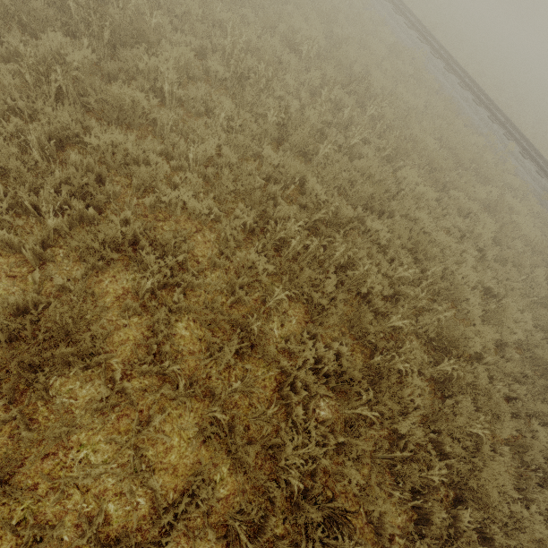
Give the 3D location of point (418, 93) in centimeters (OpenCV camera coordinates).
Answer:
(558, -695, 1115)

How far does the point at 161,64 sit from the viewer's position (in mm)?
4907

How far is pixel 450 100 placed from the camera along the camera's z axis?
12738 mm

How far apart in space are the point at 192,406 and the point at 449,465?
3738mm

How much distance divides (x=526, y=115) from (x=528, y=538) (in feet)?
83.1

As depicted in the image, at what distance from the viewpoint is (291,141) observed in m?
5.96

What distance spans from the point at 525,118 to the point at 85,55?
24.0 m

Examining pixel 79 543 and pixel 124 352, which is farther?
pixel 124 352

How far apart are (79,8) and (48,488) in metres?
6.67

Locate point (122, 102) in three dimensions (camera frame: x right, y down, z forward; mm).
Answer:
(-2229, -2513, 4241)

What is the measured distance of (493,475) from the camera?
4.12 metres

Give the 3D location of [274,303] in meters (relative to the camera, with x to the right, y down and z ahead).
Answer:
(0.01, 0.43, 4.17)

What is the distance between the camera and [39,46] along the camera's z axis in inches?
161

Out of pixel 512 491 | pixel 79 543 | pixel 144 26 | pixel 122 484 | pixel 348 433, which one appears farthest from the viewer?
pixel 144 26

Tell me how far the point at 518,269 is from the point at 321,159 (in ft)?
21.5

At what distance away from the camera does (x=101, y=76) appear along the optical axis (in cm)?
495

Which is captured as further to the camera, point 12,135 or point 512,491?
point 512,491

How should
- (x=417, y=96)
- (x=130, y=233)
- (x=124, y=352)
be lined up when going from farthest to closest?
(x=417, y=96) > (x=130, y=233) > (x=124, y=352)

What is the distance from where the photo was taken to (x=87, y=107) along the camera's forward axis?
4.42m

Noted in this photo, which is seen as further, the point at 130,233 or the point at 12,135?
the point at 12,135

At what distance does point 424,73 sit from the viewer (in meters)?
12.3

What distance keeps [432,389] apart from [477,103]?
14578 millimetres

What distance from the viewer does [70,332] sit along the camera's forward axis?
9.53 feet
